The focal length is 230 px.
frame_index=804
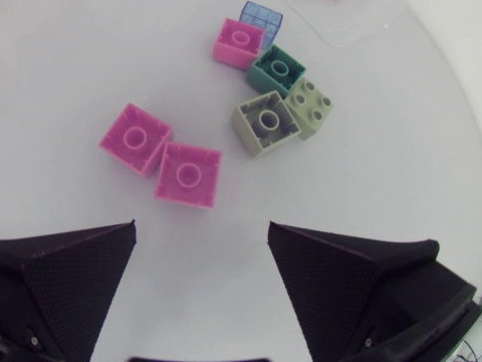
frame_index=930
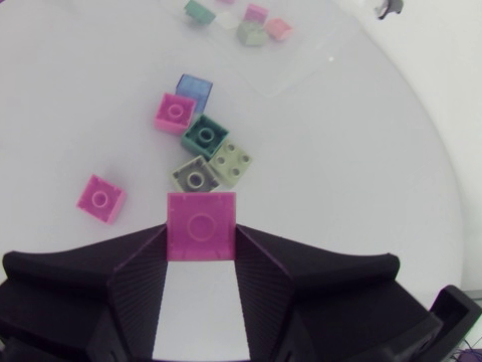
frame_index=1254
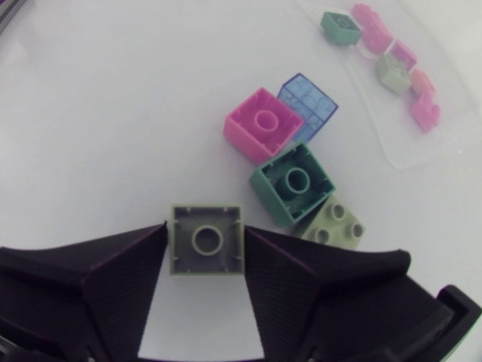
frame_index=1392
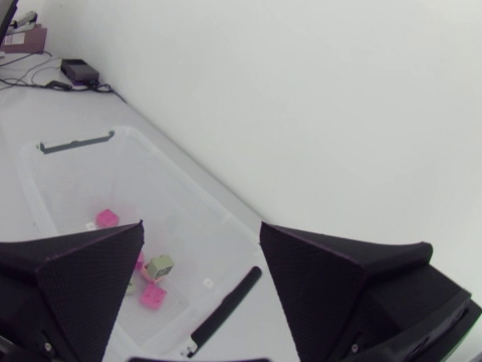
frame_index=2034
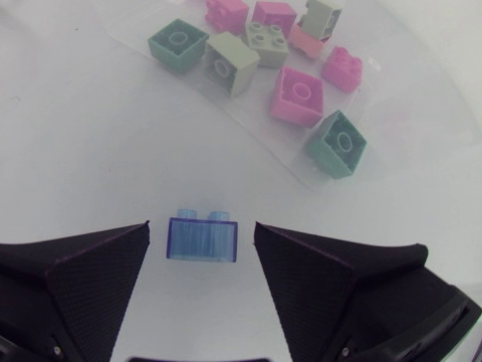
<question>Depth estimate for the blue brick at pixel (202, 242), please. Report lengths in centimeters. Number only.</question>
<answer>10.0</answer>
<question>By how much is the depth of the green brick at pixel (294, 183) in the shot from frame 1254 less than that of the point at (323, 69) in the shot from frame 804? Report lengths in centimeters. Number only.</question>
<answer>6.5</answer>
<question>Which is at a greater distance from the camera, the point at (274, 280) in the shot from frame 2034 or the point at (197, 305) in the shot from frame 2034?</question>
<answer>point at (197, 305) in the shot from frame 2034</answer>
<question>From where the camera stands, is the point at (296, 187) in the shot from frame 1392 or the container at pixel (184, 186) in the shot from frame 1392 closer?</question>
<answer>container at pixel (184, 186) in the shot from frame 1392</answer>
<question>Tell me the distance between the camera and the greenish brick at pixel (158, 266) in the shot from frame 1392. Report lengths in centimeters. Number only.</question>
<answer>30.0</answer>
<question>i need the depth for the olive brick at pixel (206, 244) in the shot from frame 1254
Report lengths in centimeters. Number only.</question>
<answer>11.8</answer>
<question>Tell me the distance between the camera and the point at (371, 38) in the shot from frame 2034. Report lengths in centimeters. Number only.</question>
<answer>23.4</answer>
